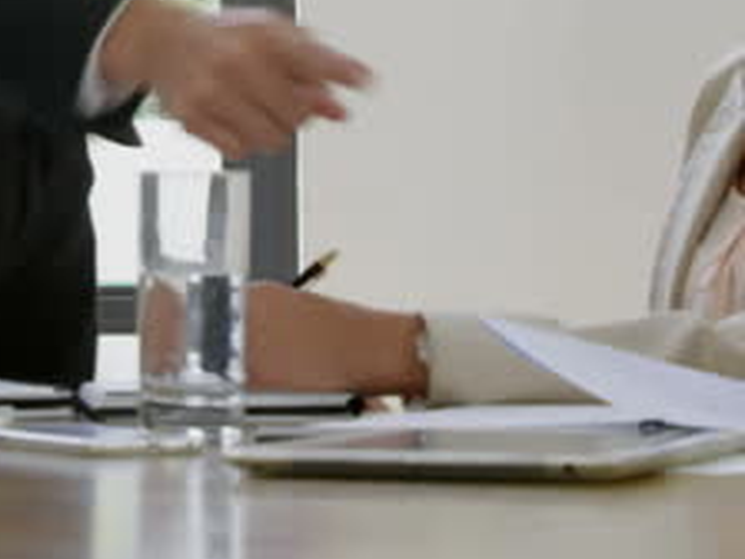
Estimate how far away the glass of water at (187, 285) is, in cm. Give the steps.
Opposite edges: (194, 169), (191, 427)
True size ~ 13.6 cm
Apparent size = sqrt((194 - 191)**2 + (427 - 169)**2) = 258 px
Focal length ~ 3900 px
Distance from the camera = focal length * true size / apparent size = 3900 * 13.6 / 258 = 205.6 cm
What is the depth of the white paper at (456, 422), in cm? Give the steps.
Opposite edges: (283, 427), (626, 420)
True size ~ 17.2 cm
Apparent size = sqrt((626 - 283)**2 + (427 - 420)**2) = 343 px
Distance from the camera = focal length * true size / apparent size = 3900 * 17.2 / 343 = 195.6 cm
